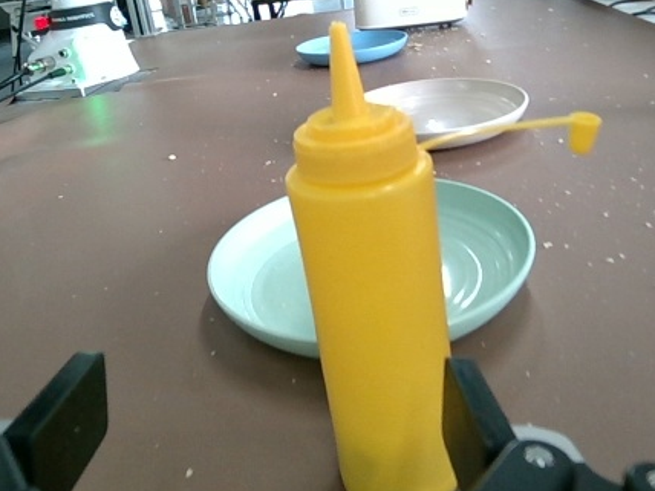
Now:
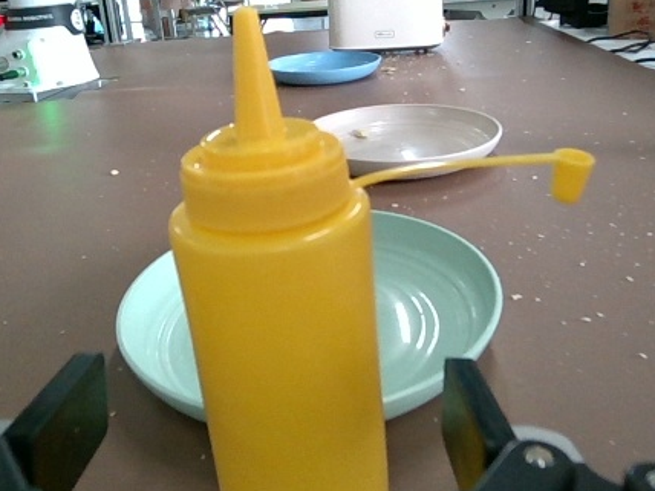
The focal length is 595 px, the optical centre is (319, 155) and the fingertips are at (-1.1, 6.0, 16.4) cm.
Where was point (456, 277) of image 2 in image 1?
[494, 230]
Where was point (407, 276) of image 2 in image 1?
[450, 231]
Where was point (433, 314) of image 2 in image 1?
[475, 261]
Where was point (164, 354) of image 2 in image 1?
[249, 302]
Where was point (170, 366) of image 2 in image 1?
[256, 311]
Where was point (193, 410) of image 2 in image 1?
[283, 342]
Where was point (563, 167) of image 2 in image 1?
[577, 128]
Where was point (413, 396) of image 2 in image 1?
[466, 323]
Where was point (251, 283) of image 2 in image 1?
[353, 220]
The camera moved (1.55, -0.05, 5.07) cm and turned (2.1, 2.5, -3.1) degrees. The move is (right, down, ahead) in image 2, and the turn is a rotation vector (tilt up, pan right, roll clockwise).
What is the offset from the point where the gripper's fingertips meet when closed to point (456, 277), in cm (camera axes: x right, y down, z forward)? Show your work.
Same point in image 1: (494, 230)
Lens distortion: small
Corrected for the turn = (494, 230) rotated by (-2.1, -2.5, 3.1) degrees = (462, 260)
Disparity in y = 260 - 277 = -17 px
Pixels from centre = 260 - 155 = 105 px
Depth = (focal length * move down - pixels from centre * move ahead) / disparity = (595 * (-0.05) - 105 * 5.07) / (-17) = (-29.75 - 532.35) / (-17) = -562.1 / (-17) = 33.1 cm
Right of the camera = (x - centre x) * depth / focal length = (456 - 319) * 33.1 / 595 = 7.6 cm
Down from the camera = (y - centre y) * depth / focal length = (277 - 155) * 33.1 / 595 = 6.8 cm
From the fingertips = (right, down, depth) - fingertips = (7.6, 6.8, 33.1) - (-1.1, 6.0, 16.4) = (8.7, 0.8, 16.7) cm
Between the fingers? no
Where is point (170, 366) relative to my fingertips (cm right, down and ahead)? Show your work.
Same point in image 1: (256, 311)
Lens distortion: small
Corrected for the turn = (256, 311) rotated by (-2.1, -2.5, 3.1) degrees = (220, 331)
Disparity in x = 220 - 170 = 50 px
Pixels from centre = 220 - 319 = -99 px
Depth = (focal length * move right - pixels from centre * move ahead) / disparity = (595 * 1.55 - (-99) * 5.07) / 50 = (922.25 - (-501.93)) / 50 = 1424.18 / 50 = 28.5 cm
Right of the camera = (x - centre x) * depth / focal length = (170 - 319) * 28.5 / 595 = -7.1 cm
Down from the camera = (y - centre y) * depth / focal length = (366 - 155) * 28.5 / 595 = 10.1 cm
From the fingertips = (right, down, depth) - fingertips = (-7.1, 10.1, 28.5) - (-1.1, 6.0, 16.4) = (-6.0, 4.1, 12.1) cm
Between the fingers? no
